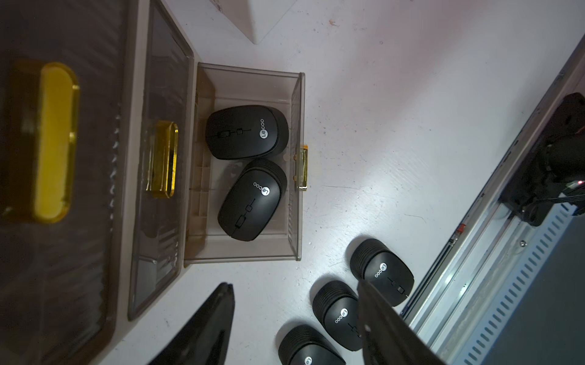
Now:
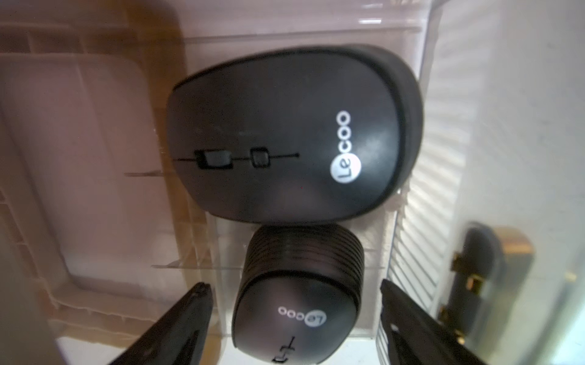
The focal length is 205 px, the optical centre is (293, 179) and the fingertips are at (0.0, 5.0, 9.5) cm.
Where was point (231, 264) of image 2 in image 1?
[218, 186]
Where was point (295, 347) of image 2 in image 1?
[253, 205]
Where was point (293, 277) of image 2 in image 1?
[258, 170]
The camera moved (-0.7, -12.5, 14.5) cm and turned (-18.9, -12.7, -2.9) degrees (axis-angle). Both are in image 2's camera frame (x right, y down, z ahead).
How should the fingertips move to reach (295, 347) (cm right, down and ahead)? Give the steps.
Same point in image 1: (253, 205)
Lens distortion: small
With the camera's turn undone = (253, 205) rotated by (18.9, 12.7, 2.9) degrees = (300, 136)
Disparity in y = 136 − 347 = -211 px
Pixels from centre = 136 − 179 = -43 px
Depth = (focal length × move down − pixels from centre × move ahead) ÷ disparity = (205 × (-12.5) − (-43) × 14.5) ÷ (-211) = (-2562.5 − (-623.5)) ÷ (-211) = -1939 ÷ (-211) = 9.2 cm
Right of the camera ≈ 0.1 cm
Down from the camera ≈ 7.1 cm
From the fingertips = (right, down, depth) − fingertips = (0.1, 7.1, 9.2) − (0.0, 5.0, 9.5) = (0.1, 2.1, -0.3) cm
Between the fingers? maybe
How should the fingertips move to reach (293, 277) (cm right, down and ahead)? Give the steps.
Same point in image 1: (258, 170)
Lens distortion: small
With the camera's turn undone = (258, 170) rotated by (18.9, 12.7, 2.9) degrees = (306, 98)
Disparity in y = 98 − 277 = -179 px
Pixels from centre = 98 − 179 = -81 px
Depth = (focal length × move down − pixels from centre × move ahead) ÷ disparity = (205 × (-12.5) − (-81) × 14.5) ÷ (-179) = (-2562.5 − (-1174.5)) ÷ (-179) = -1388 ÷ (-179) = 7.8 cm
Right of the camera ≈ 0.0 cm
Down from the camera ≈ 3.5 cm
From the fingertips = (right, down, depth) − fingertips = (0.0, 3.5, 7.8) − (0.0, 5.0, 9.5) = (0.0, -1.5, -1.7) cm
Between the fingers? no
